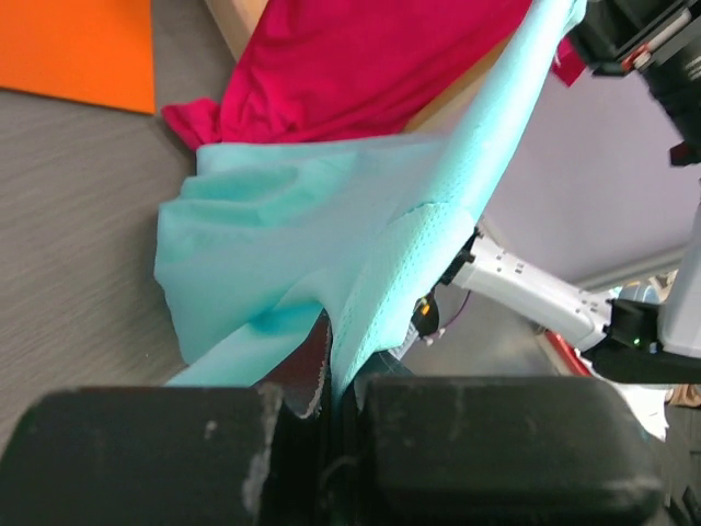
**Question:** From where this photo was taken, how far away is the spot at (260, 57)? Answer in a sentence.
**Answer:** The camera is separated from the spot at (260, 57) by 54.9 cm.

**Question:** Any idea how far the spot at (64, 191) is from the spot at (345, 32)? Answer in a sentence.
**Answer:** The distance separating the spot at (64, 191) and the spot at (345, 32) is roughly 36.8 cm.

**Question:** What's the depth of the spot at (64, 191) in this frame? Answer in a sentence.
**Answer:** The z-distance from the camera to the spot at (64, 191) is 43.6 cm.

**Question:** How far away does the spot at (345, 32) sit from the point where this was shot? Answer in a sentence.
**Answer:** The spot at (345, 32) sits 52.7 cm from the camera.

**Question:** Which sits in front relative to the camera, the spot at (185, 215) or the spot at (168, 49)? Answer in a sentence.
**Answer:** Comparing the spot at (185, 215) and the spot at (168, 49), the smaller distance from the camera belongs to the spot at (185, 215).

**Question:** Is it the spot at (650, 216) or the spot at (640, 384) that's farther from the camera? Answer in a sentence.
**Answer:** Between the spot at (650, 216) and the spot at (640, 384), the more distant from the lens is the spot at (650, 216).

